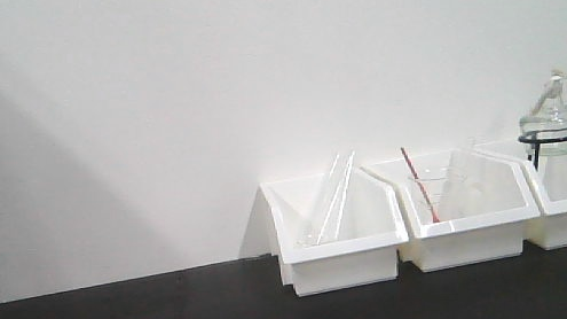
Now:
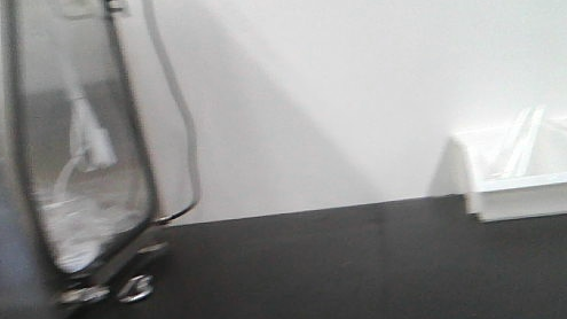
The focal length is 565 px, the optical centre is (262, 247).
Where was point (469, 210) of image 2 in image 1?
[283, 280]
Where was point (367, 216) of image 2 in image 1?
[165, 293]
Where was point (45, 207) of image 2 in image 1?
out of view
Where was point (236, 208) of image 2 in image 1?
out of view
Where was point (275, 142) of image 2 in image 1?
[43, 204]
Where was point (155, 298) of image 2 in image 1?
out of view
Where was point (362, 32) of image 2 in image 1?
[139, 67]
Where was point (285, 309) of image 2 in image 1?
out of view
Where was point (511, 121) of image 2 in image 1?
[322, 169]
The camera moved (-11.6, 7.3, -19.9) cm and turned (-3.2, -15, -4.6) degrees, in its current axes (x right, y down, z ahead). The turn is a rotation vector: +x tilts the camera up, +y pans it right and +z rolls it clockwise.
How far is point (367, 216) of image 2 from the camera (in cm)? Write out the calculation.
In image 1: (165, 293)
Lens distortion: small
Without the rotation = (165, 293) rotated by (3.2, 15, 4.6) degrees = (312, 259)
Disparity in x = 312 - 367 = -55 px
Pixels from centre = 312 - 262 = 50 px
Depth = (focal length · move right - pixels from centre · move ahead) / disparity = (565 · (-11.6) - 50 · (-19.9)) / (-55) = (-6554 - (-995)) / (-55) = -5559 / (-55) = 101.1 cm
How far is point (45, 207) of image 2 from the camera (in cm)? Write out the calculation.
In image 1: out of view, so can't triangulate
Estimated depth ≈ 77.5 cm
